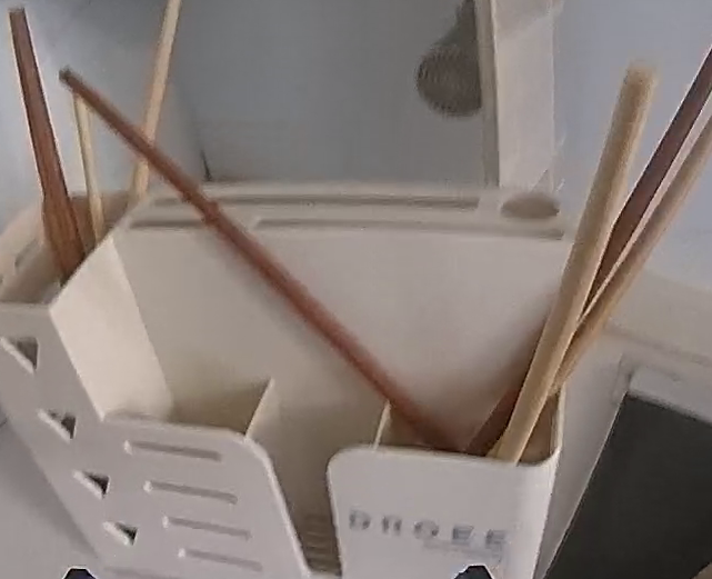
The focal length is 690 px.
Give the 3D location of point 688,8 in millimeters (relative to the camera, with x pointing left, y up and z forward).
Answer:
(-168, 149, 297)

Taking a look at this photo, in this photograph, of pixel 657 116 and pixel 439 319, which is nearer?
pixel 439 319

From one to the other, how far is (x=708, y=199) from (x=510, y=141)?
0.483 feet

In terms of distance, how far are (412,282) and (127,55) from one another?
33.8 centimetres

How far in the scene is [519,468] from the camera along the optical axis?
207mm

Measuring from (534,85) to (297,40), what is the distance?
199 mm

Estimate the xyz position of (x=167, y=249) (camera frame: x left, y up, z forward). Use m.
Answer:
(0.070, 0.016, 0.249)

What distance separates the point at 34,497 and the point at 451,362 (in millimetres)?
281

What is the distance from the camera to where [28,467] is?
1.283ft

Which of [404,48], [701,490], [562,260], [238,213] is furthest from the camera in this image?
[404,48]

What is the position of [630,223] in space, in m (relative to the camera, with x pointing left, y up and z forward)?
(-0.084, 0.023, 0.198)

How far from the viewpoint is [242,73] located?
0.482m

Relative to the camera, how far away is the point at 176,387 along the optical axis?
289mm

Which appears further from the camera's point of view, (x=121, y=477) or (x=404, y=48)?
(x=404, y=48)

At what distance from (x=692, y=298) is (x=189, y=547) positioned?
1.081 feet

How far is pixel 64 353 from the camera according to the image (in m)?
0.231

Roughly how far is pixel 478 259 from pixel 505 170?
0.293ft

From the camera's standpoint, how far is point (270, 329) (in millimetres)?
260

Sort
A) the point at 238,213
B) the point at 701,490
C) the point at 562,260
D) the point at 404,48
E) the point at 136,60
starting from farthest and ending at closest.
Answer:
the point at 136,60 > the point at 404,48 > the point at 701,490 > the point at 238,213 > the point at 562,260

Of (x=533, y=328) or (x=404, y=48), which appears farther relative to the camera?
(x=404, y=48)

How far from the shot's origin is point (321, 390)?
10.67 inches

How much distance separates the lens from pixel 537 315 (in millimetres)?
225

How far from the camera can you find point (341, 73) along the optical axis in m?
0.441
